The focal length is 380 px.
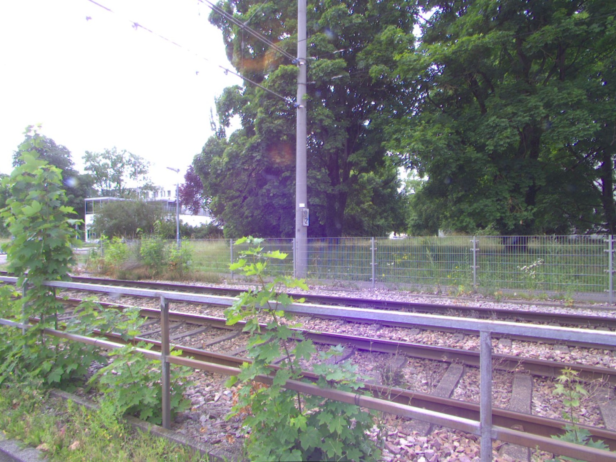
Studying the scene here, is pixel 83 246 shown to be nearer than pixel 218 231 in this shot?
Yes

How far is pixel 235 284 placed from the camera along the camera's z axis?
12.2 metres

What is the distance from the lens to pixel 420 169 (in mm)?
12091

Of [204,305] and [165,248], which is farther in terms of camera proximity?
[165,248]

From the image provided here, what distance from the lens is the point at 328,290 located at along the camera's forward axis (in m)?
10.5

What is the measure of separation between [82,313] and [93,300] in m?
1.65

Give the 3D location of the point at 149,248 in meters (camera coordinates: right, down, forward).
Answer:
(-5.91, 0.61, 14.01)

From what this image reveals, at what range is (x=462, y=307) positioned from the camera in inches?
313

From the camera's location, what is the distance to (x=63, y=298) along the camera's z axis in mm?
3734

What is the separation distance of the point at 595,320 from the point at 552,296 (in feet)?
10.6

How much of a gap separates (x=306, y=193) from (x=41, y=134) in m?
10.6

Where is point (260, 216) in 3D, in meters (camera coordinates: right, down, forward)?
(-2.46, -0.72, 19.37)

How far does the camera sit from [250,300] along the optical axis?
9131 mm

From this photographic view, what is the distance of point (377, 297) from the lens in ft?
30.2

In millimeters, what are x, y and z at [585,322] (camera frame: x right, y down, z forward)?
(4561, 1443, 6229)

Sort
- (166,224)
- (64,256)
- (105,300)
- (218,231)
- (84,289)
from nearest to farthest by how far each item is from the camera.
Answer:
(84,289), (64,256), (105,300), (166,224), (218,231)

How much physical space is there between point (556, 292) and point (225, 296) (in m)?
8.57

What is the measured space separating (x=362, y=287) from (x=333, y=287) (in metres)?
0.80

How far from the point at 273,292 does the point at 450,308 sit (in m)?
4.19

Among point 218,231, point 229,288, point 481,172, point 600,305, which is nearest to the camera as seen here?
point 600,305

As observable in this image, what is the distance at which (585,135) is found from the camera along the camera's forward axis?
10533 millimetres

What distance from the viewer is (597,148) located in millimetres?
15608
